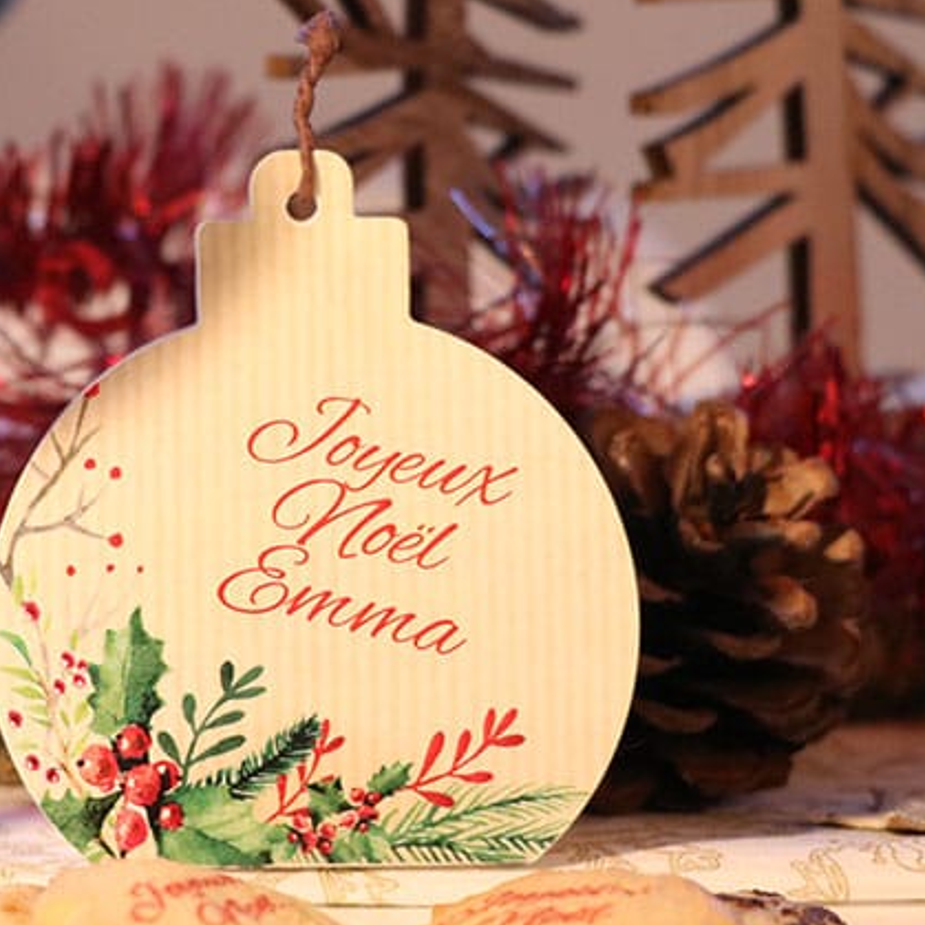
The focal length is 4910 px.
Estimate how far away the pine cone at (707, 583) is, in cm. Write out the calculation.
Edges: (723, 400), (723, 801)
Physical size ≈ 6.8 cm
Size in pixels = 801 - 400 = 401 px
Distance from the camera = focal length * physical size / size in pixels = 4910 * 6.8 / 401 = 83.3 cm
